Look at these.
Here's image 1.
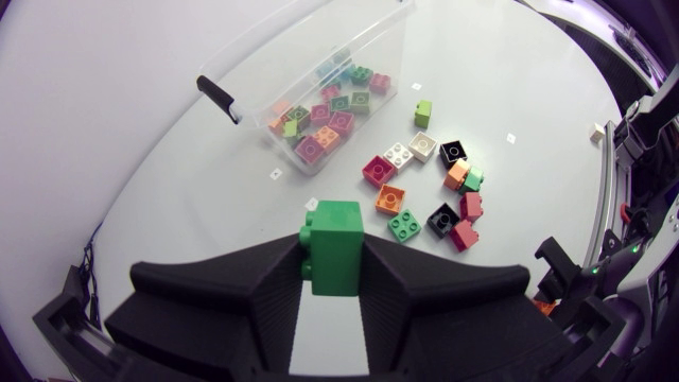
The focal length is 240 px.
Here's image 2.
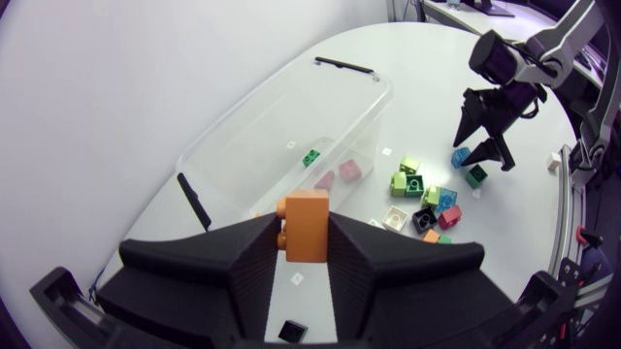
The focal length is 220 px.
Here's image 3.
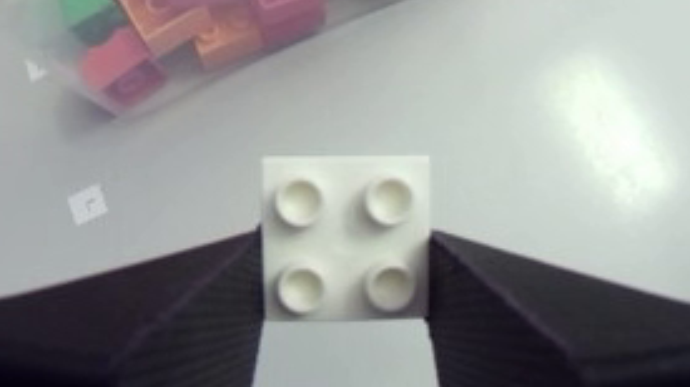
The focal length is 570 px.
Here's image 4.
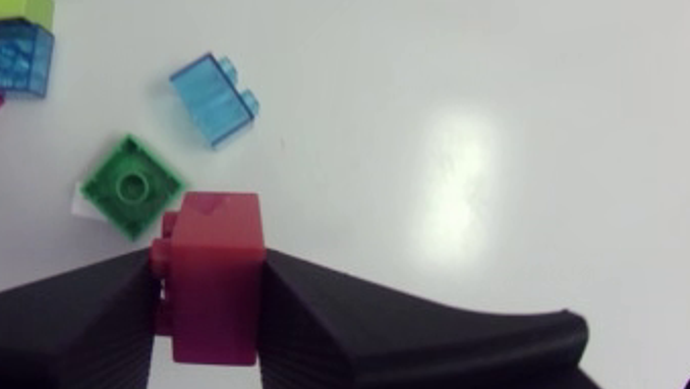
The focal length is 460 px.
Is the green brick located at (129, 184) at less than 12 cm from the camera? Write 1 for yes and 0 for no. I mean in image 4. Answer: 0
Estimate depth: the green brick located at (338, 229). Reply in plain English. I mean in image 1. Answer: Approximately 8.7 cm.
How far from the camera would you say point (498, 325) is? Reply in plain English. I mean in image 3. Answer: I'd estimate 6.7 cm.
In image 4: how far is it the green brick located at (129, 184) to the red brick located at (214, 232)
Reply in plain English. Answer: About 10.2 cm.
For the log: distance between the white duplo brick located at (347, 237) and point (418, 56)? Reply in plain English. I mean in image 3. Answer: 18.7 cm
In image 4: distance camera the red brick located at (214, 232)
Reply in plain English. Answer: 9.1 cm.
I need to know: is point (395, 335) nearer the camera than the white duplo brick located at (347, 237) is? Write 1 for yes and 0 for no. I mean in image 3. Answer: 0
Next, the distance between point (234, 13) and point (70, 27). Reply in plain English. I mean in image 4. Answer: Roughly 8.0 cm in a straight line.
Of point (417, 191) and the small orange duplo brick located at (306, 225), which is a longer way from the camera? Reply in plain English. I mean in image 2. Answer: It would be point (417, 191).
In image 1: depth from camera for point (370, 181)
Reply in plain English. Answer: I'd say 33.1 cm.
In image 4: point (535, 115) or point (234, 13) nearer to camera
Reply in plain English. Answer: It looks like point (234, 13) is nearer.
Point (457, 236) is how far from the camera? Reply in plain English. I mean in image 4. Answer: It's 21.7 cm away.
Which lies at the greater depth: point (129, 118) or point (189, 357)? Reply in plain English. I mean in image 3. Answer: Probably point (129, 118).
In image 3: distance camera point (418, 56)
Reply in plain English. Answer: About 27.6 cm from the camera.
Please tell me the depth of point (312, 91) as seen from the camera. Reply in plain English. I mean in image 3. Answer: Depth: 27.0 cm.
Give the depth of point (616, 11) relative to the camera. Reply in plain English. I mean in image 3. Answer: About 28.6 cm from the camera.
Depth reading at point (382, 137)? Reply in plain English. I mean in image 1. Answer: 36.8 cm, roughly.
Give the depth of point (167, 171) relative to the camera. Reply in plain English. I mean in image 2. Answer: 55.3 cm, roughly.
